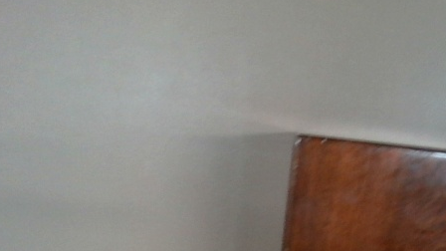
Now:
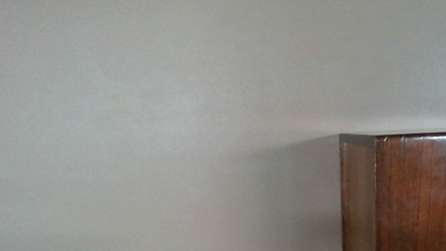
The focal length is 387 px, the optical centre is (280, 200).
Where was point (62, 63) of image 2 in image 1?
[39, 22]
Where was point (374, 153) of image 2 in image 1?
[297, 151]
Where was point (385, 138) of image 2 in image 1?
[308, 138]
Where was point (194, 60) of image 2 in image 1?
[166, 40]
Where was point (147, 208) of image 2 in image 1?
[102, 175]
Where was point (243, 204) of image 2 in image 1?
[194, 185]
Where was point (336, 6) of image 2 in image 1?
[309, 9]
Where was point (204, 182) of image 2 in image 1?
[160, 158]
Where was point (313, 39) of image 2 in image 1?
[282, 37]
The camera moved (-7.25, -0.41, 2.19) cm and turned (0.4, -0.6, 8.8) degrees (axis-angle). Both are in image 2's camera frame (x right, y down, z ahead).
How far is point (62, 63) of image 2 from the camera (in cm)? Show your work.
Same point in image 1: (39, 22)
Lens distortion: small
With the camera's turn undone = (39, 22) rotated by (-0.4, 0.6, -8.8) degrees = (21, 65)
Parallax in x = 21 - 62 = -41 px
Pixels from centre = 21 - 280 = -259 px
Depth = (focal length × move right - pixels from centre × move ahead) / parallax = (387 × (-7.25) - (-259) × 2.19) / (-41) = (-2805.75 - (-567.21)) / (-41) = -2238.54 / (-41) = 54.6 cm
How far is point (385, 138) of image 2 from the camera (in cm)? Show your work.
Same point in image 1: (308, 138)
Lens distortion: small
With the camera's turn undone = (308, 138) rotated by (-0.4, 0.6, -8.8) degrees = (302, 137)
Parallax in x = 302 - 385 = -83 px
Pixels from centre = 302 - 280 = 22 px
Depth = (focal length × move right - pixels from centre × move ahead) / parallax = (387 × (-7.25) - 22 × 2.19) / (-83) = (-2805.75 - 48.18) / (-83) = -2853.93 / (-83) = 34.4 cm
